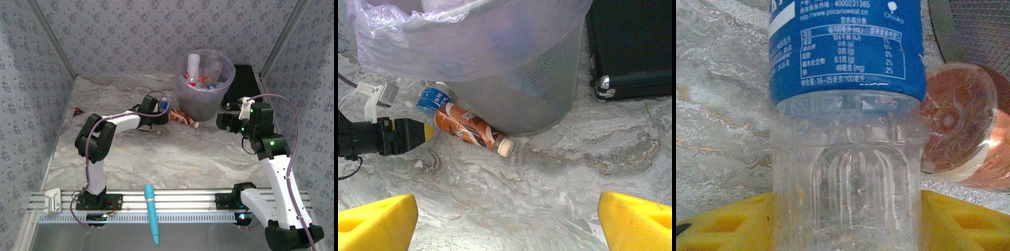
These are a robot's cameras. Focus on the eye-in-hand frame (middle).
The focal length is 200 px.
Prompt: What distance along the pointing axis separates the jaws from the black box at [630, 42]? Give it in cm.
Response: Around 29.7cm forward.

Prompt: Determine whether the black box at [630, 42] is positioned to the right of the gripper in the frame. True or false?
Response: True

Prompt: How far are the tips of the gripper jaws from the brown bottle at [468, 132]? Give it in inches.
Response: Looks like 11.5in.

